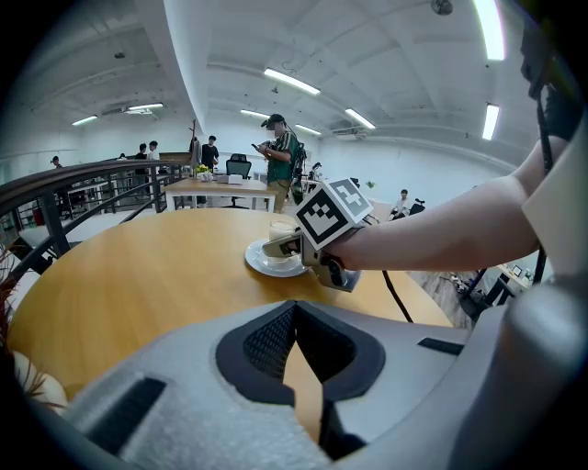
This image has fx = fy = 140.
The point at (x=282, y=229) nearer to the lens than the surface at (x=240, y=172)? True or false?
True
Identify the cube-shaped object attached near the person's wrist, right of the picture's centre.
It is a white cube with black-and-white square marker patterns on its faces.
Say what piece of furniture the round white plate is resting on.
A round wooden table
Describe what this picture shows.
A wide-angle view from a gripper shows an arm with a patterned marker cube reaching over a plate on a round wooden table, with several people and desks in a large white room behind.
